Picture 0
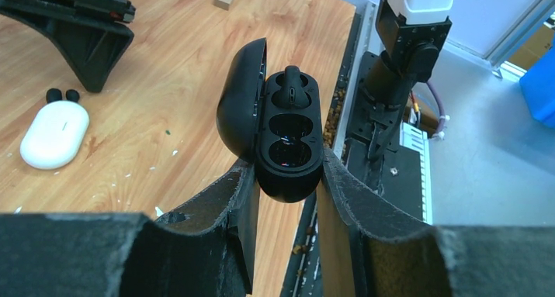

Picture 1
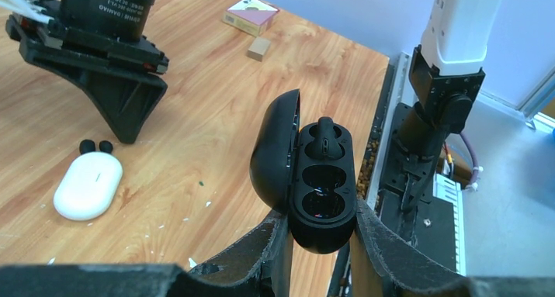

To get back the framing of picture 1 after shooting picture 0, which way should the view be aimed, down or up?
Up.
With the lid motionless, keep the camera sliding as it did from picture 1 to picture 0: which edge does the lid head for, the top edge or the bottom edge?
The top edge.
